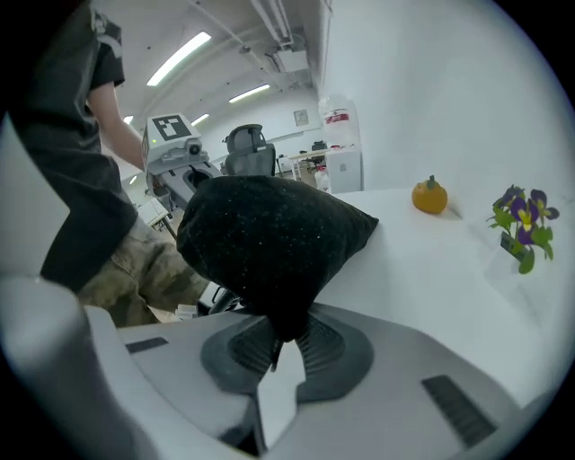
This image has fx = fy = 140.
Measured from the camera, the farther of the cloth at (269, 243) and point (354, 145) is point (354, 145).
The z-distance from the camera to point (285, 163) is 499.6 cm.
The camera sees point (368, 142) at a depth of 79.1 cm.
